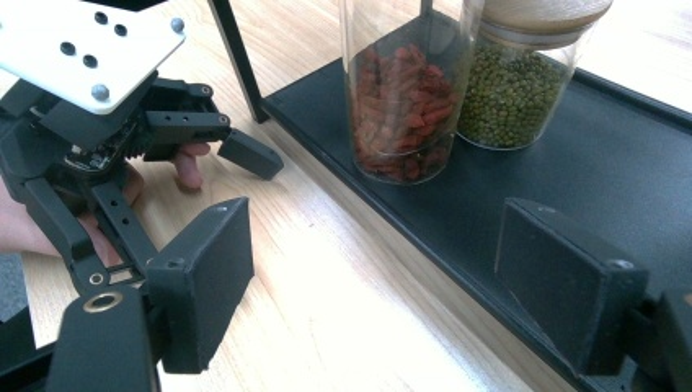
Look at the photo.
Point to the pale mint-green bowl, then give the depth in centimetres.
I can't answer that: there isn't a pale mint-green bowl in the photo.

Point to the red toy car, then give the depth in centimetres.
I can't find the red toy car in this picture.

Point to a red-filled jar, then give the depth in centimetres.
(400, 98), 17.3cm

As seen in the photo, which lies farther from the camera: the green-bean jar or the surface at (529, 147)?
the surface at (529, 147)

